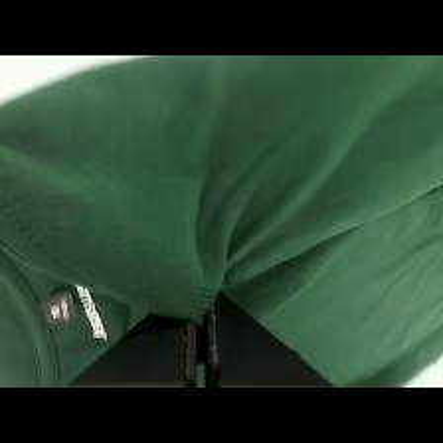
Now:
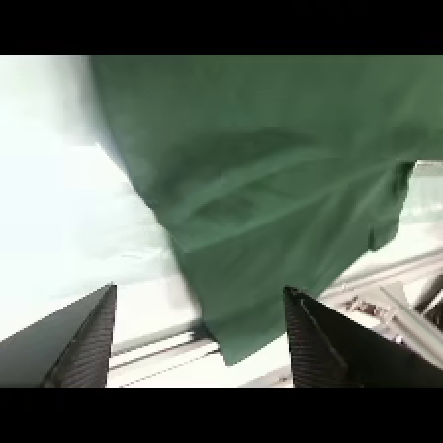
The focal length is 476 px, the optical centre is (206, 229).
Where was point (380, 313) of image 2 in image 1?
out of view
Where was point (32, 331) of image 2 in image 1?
on the gripper
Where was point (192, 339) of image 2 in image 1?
out of view
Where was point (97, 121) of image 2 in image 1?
out of view
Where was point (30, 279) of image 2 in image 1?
out of view
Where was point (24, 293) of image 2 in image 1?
out of view
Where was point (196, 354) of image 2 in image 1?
out of view
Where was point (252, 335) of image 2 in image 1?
out of view
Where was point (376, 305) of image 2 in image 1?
out of view
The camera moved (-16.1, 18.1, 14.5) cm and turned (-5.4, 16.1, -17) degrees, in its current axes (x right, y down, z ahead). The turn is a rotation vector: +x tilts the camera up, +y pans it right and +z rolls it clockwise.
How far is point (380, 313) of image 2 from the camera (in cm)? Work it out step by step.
Match in image 1: out of view, so can't triangulate
Depth ~ 41.3 cm
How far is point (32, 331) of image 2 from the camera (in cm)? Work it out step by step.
Match in image 1: it moves with the camera, so can't triangulate
Depth ~ 8.8 cm
